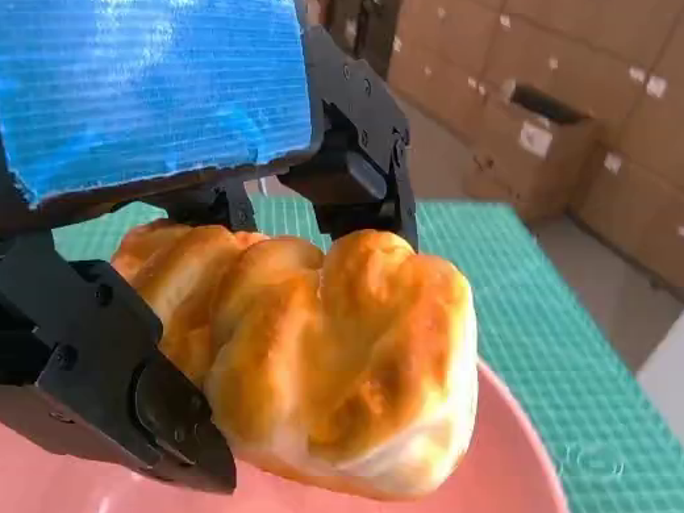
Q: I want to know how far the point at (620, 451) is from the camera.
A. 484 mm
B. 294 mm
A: B
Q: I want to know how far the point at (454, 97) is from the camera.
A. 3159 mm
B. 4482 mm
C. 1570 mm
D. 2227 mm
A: D
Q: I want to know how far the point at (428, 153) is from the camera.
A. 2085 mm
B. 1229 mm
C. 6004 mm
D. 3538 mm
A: A
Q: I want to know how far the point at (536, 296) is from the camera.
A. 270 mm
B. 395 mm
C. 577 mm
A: B
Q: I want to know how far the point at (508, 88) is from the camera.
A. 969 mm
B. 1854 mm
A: B
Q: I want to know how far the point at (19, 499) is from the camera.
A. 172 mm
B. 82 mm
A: A
